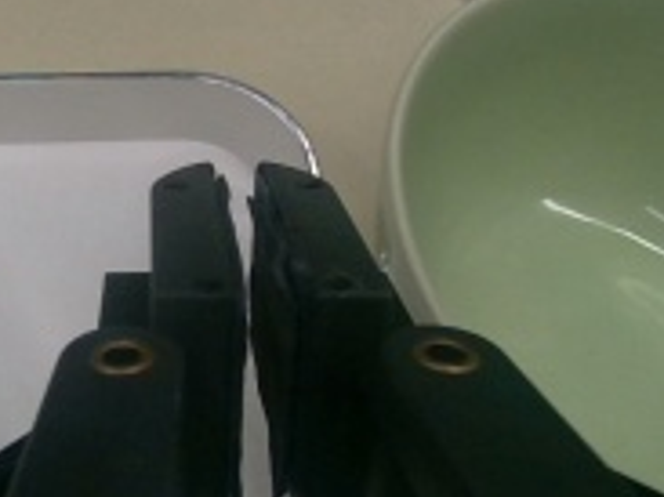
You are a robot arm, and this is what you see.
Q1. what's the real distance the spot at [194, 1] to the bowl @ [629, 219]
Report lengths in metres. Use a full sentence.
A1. A straight line from the spot at [194, 1] to the bowl @ [629, 219] would be 0.134 metres long.

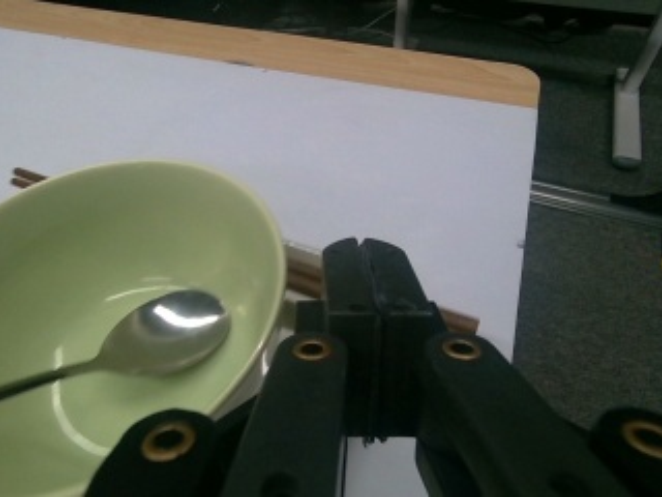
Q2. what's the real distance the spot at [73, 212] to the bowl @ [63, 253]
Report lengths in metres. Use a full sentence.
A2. A straight line from the spot at [73, 212] to the bowl @ [63, 253] would be 0.017 metres long.

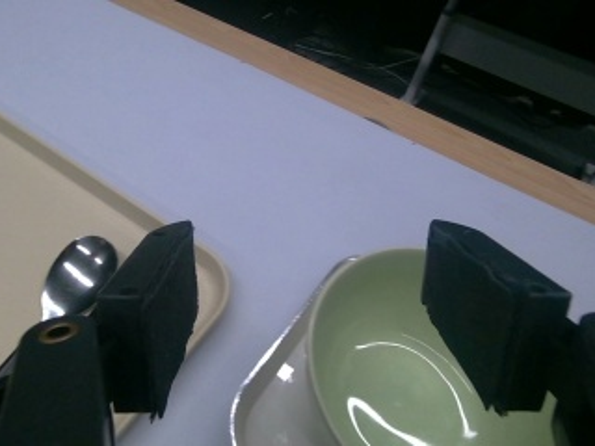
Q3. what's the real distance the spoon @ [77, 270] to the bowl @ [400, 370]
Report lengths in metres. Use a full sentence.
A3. A straight line from the spoon @ [77, 270] to the bowl @ [400, 370] would be 0.187 metres long.

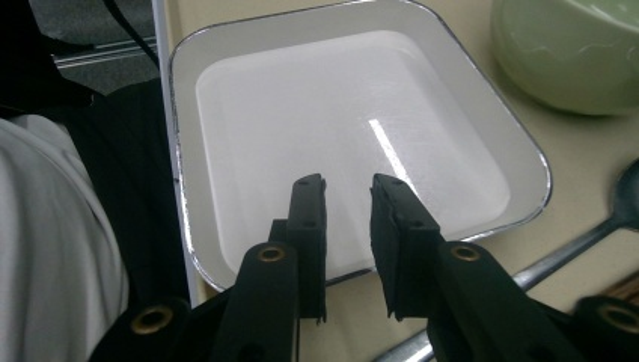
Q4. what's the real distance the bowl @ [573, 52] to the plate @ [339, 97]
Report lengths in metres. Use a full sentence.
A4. A straight line from the bowl @ [573, 52] to the plate @ [339, 97] would be 0.107 metres long.

